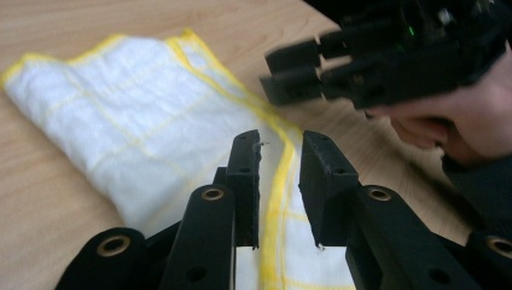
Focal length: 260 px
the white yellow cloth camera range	16.9 centimetres
